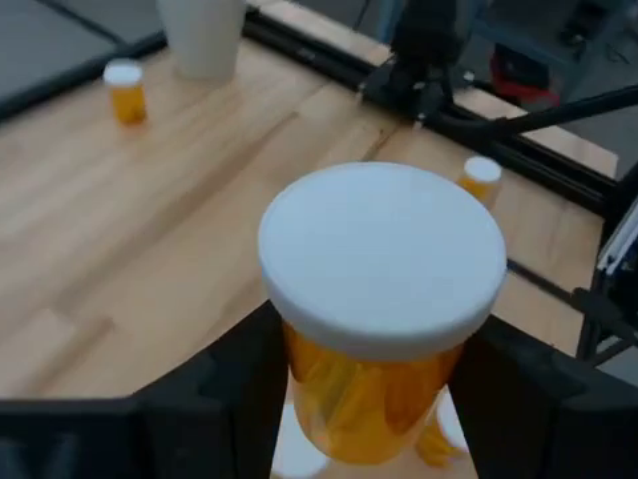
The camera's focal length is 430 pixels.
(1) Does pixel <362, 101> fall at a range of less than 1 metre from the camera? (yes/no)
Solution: yes
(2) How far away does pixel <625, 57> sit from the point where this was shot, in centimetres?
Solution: 313.3 centimetres
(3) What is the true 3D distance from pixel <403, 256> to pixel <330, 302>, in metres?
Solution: 0.016 metres
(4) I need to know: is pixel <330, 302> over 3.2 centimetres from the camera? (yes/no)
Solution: yes
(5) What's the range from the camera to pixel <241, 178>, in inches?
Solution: 21.8 inches
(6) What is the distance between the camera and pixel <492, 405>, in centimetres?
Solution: 7.6 centimetres
